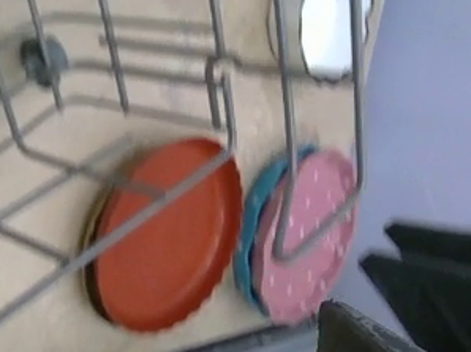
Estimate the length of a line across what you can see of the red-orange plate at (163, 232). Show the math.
Real size ~ 17.3 cm
Opposite edges: (123, 327), (207, 138)
Apparent size = sqrt((207 - 123)**2 + (327 - 138)**2) = 207 px
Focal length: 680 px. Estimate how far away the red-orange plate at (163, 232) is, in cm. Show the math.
Depth = focal length * real size / apparent size = 680 * 17.3 / 207 = 56.8 cm
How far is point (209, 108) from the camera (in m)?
0.61
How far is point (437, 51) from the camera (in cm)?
83.7
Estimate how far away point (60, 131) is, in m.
0.49
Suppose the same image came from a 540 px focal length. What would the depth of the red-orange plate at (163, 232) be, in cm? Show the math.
Depth = focal length * real size / apparent size = 540 * 17.3 / 207 = 45.1 cm
